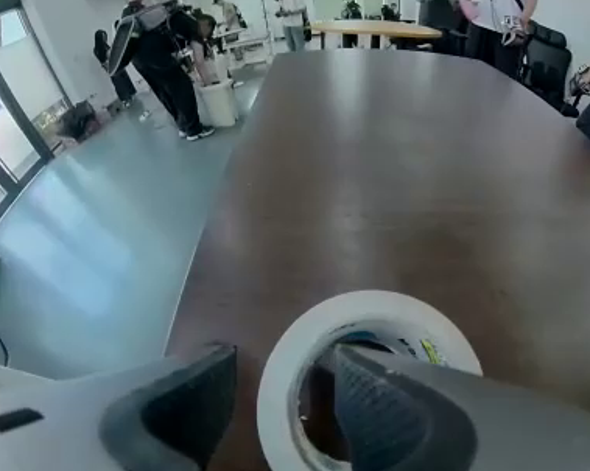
I'm trying to figure out if the tabletop at pixel [442, 151] or point [92, 324] is closer to the camera. Which?
the tabletop at pixel [442, 151]
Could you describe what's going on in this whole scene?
A gripper with dark-tipped jaws is at a roll of white tape on a long, dark brown table. Beyond it, several people are standing around a bright room, and one of them is bending over a pale bin. There are also black chairs on the right and a lighter wooden table at the back.
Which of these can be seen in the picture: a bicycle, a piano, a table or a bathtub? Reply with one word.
Table
delta depth point [103, 171] vs point [77, 238]?
roughly 0.604 m
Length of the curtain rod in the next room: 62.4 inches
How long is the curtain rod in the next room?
62.4 inches
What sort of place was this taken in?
A bright indoor office or workroom
Estimate the distance that separates the tabletop at pixel [442, 151] and point [484, 100].
roughly 0.329 m
